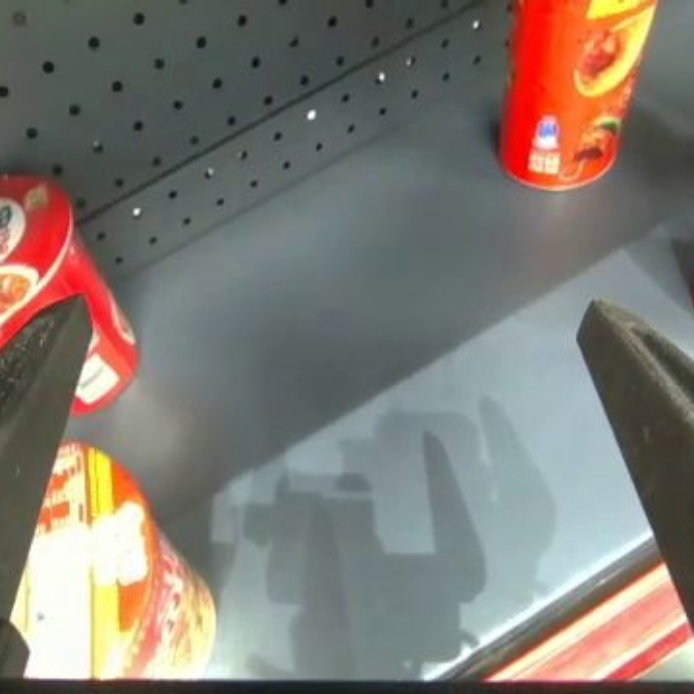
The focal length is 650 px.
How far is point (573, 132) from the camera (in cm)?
33.9
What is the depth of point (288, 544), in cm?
29.8
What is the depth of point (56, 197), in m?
0.30
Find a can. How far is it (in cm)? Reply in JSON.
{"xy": [579, 37], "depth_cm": 29.4}
